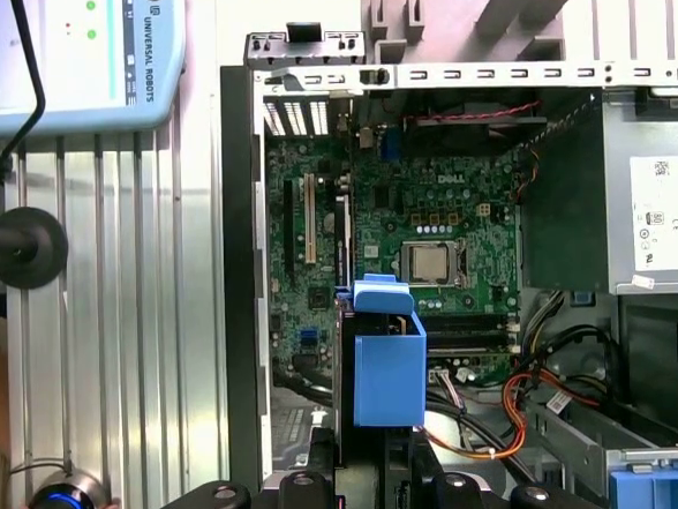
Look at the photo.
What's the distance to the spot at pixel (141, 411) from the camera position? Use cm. 46 cm
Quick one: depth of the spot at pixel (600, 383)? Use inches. 17 in
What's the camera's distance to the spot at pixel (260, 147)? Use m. 0.30 m
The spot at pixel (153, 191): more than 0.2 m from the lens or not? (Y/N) Y
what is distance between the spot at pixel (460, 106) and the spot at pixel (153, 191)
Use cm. 32 cm
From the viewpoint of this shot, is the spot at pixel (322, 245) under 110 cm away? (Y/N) Y
